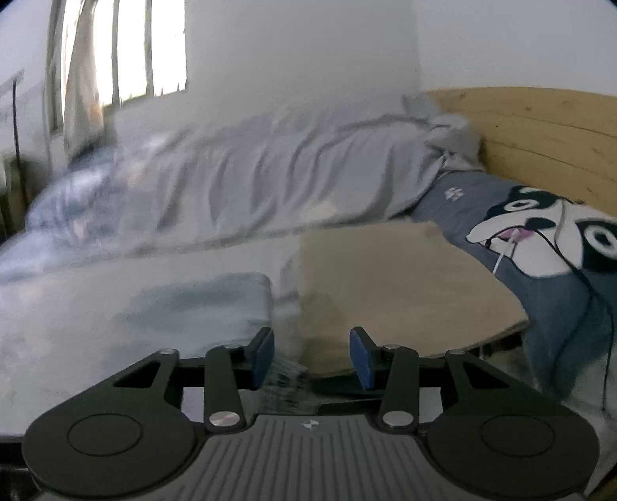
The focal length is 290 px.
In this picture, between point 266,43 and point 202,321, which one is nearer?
point 202,321

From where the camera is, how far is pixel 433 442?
0.046 meters

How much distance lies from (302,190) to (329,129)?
290mm

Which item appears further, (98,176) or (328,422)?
(98,176)

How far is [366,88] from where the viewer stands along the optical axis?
1230 millimetres

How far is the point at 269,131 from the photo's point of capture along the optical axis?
1079mm

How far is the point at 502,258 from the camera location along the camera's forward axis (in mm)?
368

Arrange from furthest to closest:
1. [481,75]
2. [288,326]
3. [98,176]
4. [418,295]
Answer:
[98,176], [481,75], [288,326], [418,295]

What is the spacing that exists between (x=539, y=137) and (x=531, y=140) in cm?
3.1

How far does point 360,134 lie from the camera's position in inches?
35.15

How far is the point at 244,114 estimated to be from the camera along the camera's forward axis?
1243mm

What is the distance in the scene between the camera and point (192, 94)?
1.195m

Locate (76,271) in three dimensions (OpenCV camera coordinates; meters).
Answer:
(-0.611, 0.046, 0.601)

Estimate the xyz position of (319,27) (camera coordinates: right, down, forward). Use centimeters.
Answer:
(5.0, -105.6, 110.3)

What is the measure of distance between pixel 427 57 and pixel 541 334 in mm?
1321

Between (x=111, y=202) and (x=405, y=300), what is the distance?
993 mm

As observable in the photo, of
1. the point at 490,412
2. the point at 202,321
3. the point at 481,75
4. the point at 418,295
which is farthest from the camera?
the point at 481,75

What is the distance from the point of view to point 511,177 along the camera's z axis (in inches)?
28.12

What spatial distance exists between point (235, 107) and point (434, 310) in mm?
1268

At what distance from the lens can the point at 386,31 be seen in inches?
43.80

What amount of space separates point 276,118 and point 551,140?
3.274 feet

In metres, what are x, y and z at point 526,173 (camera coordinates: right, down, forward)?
(0.614, -0.227, 0.648)

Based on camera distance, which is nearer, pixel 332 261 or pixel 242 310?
pixel 242 310
